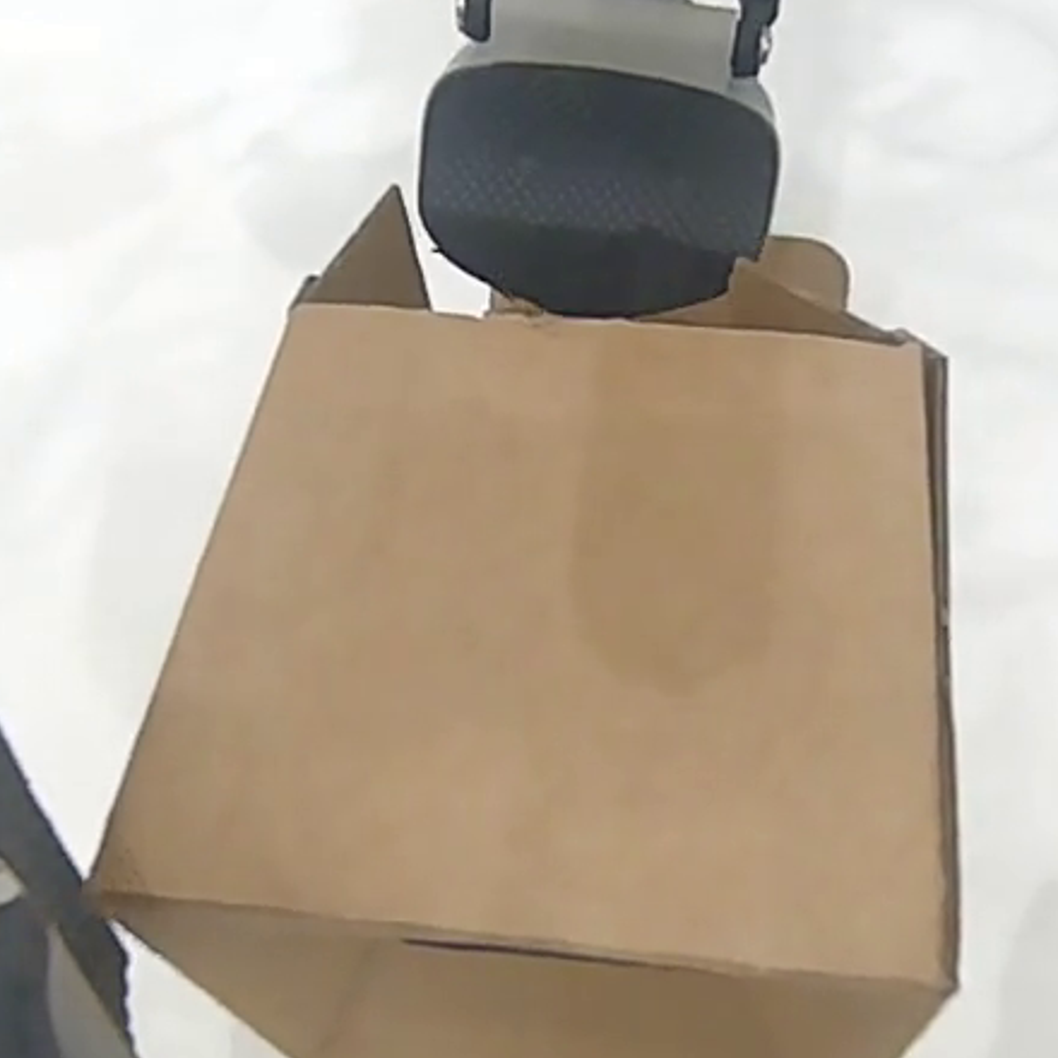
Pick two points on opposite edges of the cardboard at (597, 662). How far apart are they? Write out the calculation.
Physical size ≈ 7.9 cm
Opposite edges: (186, 610), (949, 707)
Size in pixels = √((949 - 186)² + (707 - 610)²) = 769 px
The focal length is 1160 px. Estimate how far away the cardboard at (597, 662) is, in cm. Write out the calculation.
Distance = focal length · physical size / size in pixels = 1160 · 7.9 / 769 = 11.9 cm
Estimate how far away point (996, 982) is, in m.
0.178
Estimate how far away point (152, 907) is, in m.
0.109
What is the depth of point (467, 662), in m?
0.116
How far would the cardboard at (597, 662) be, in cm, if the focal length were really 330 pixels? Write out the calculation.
Distance = focal length · physical size / size in pixels = 330 · 7.9 / 769 = 3.4 cm
